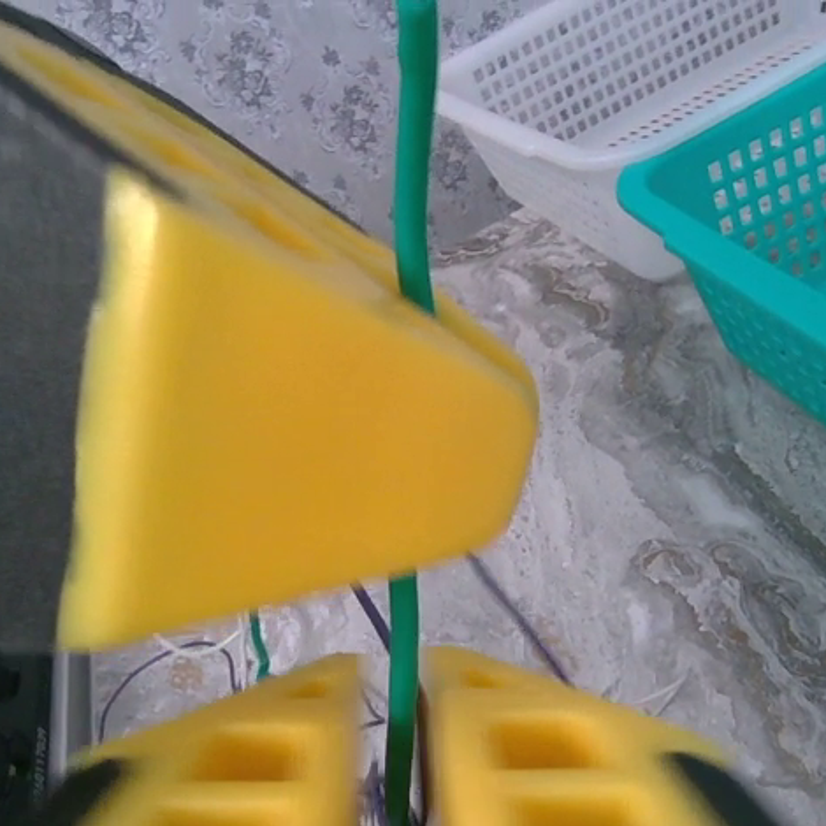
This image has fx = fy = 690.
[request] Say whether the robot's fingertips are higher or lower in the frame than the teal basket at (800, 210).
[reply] lower
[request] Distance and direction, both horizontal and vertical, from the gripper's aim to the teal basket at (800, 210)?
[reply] 20.0 cm right, 2.5 cm up
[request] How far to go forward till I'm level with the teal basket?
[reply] 27.2 cm
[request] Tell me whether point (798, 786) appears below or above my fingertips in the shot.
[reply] below
